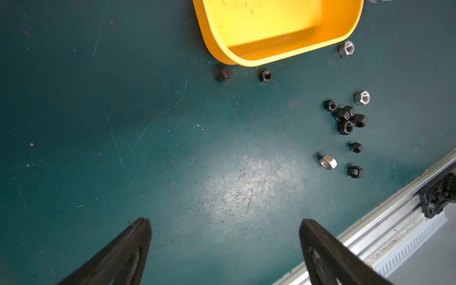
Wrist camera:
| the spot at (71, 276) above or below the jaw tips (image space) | below |
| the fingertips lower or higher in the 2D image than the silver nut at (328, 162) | lower |
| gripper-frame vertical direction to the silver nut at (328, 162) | down |
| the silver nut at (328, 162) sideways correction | 17.7 cm to the right |
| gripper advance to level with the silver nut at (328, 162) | 16.5 cm |
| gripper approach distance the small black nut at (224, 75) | 16.9 cm |
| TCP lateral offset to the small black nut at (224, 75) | 0.2 cm to the left |
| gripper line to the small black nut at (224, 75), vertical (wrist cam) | 6.1 cm up |
